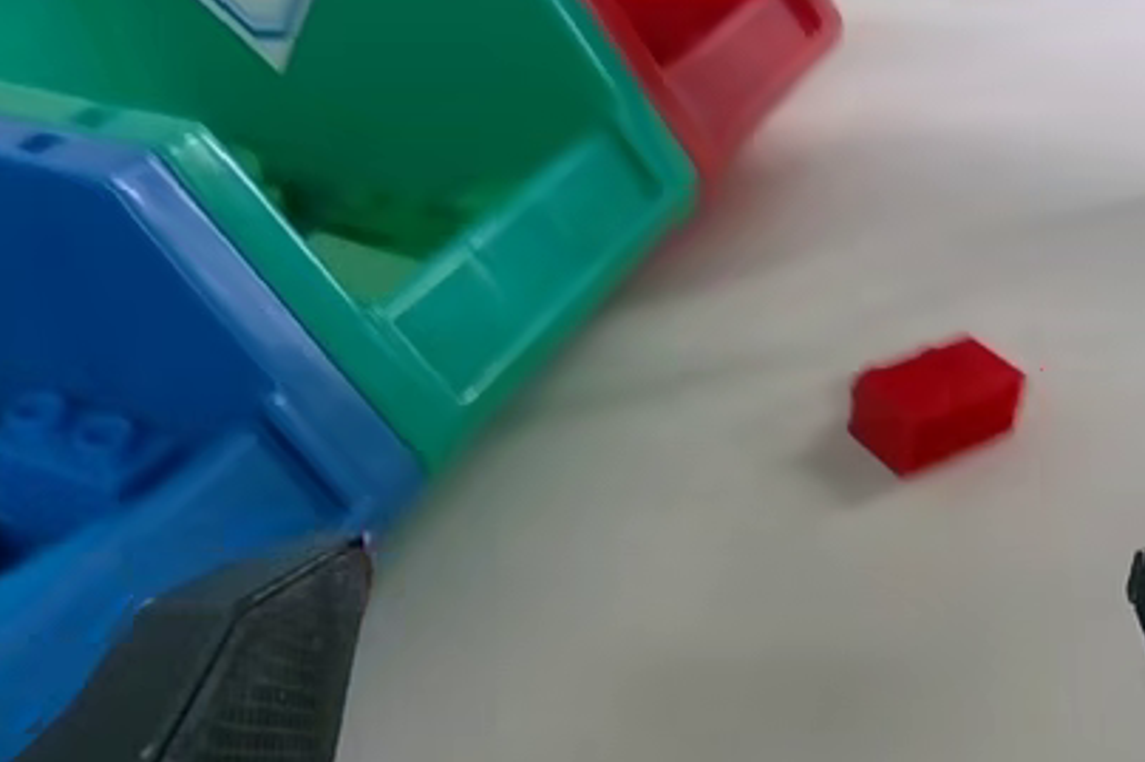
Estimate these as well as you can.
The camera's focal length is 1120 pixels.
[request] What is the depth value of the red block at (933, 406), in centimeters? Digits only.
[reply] 22.7
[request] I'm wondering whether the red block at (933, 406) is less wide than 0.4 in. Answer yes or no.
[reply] No.
